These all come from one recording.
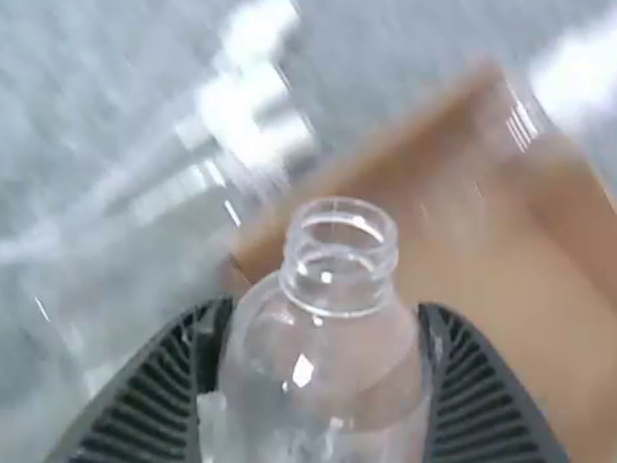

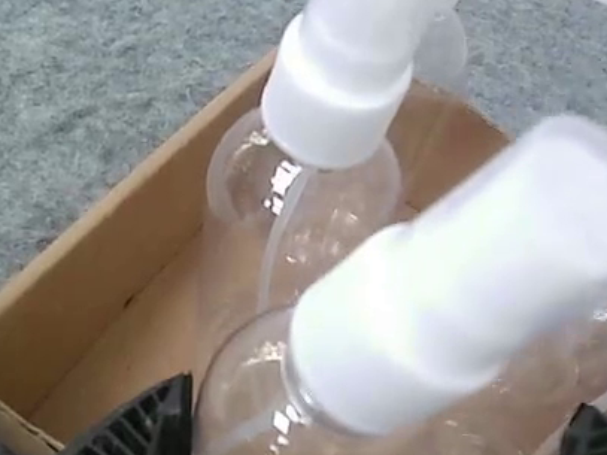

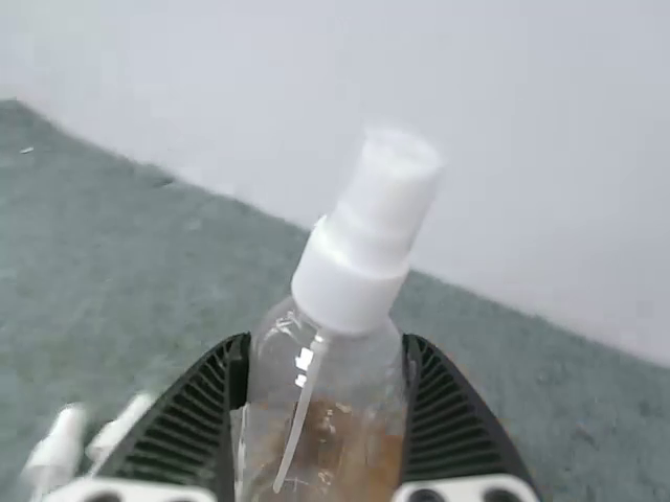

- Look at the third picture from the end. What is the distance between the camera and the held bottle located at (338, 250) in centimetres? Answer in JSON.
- {"answer_cm": 10.8}
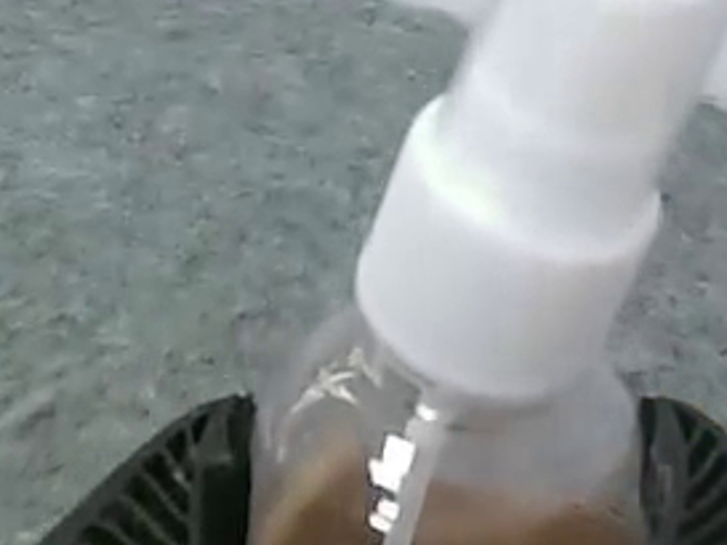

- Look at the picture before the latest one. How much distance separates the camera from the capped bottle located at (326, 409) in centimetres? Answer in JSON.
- {"answer_cm": 11.7}
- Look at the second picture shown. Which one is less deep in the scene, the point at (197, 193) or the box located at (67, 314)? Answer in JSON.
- {"answer": "box located at (67, 314)"}
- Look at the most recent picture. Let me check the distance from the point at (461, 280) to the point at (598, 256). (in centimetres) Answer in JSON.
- {"answer_cm": 1.1}
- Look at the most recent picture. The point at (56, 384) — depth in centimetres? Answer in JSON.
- {"answer_cm": 28.2}
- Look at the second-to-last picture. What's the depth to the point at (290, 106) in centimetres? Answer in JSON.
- {"answer_cm": 44.1}
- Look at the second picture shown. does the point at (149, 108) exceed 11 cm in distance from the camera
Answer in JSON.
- {"answer": true}
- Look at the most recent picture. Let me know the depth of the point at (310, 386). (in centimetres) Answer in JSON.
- {"answer_cm": 11.6}
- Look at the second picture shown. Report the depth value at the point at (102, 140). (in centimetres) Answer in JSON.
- {"answer_cm": 26.6}
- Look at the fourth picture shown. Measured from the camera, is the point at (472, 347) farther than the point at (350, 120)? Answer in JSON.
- {"answer": false}
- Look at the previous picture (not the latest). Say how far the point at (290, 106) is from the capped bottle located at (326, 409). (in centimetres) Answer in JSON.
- {"answer_cm": 37.1}
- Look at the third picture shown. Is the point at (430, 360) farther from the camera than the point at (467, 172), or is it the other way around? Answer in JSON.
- {"answer": "point at (467, 172)"}
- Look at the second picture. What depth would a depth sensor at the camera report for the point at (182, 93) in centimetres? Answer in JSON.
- {"answer_cm": 29.2}
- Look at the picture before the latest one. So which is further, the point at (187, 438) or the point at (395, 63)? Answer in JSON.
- {"answer": "point at (395, 63)"}
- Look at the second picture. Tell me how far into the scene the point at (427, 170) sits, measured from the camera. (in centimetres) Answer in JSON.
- {"answer_cm": 25.8}
